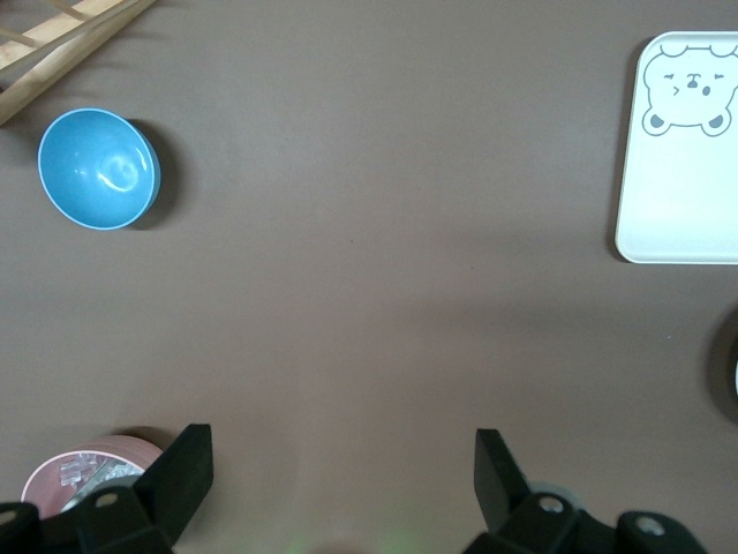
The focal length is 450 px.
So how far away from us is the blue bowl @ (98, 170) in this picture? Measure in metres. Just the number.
0.538
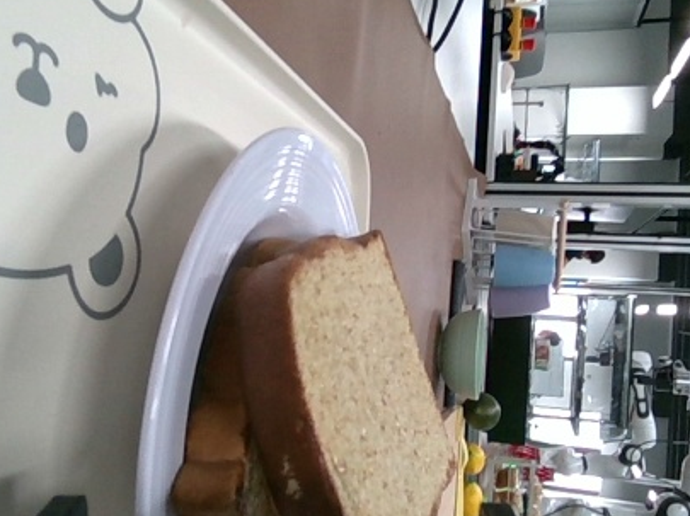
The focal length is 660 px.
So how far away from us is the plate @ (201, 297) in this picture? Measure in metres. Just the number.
0.184
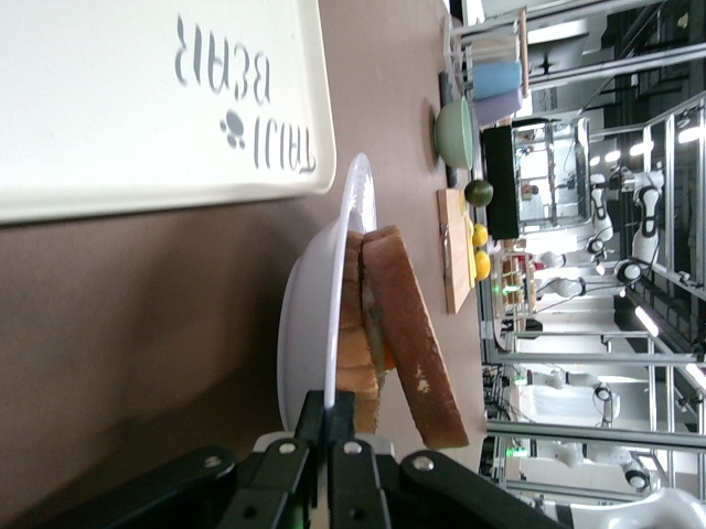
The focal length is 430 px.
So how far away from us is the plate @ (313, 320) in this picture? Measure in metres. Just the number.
0.166
